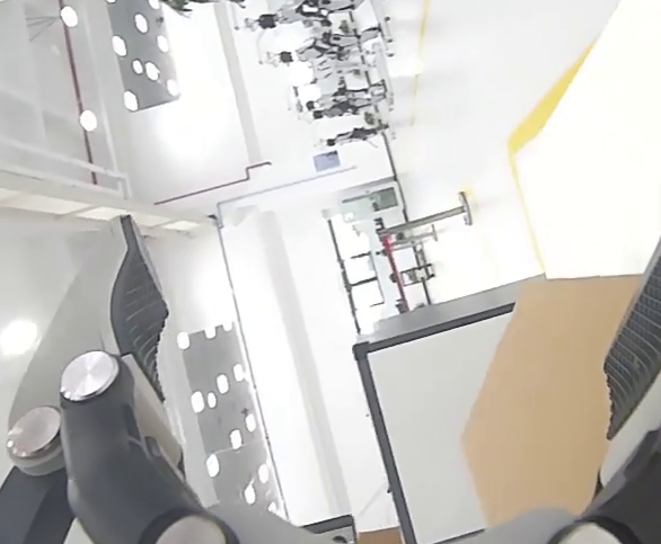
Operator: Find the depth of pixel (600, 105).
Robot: 38.1cm
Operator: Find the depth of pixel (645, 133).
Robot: 32.4cm
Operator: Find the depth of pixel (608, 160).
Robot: 40.1cm
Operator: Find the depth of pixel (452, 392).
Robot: 96.6cm
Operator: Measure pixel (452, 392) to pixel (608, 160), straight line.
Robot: 63.5cm
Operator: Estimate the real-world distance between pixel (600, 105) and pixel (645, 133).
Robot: 6.7cm
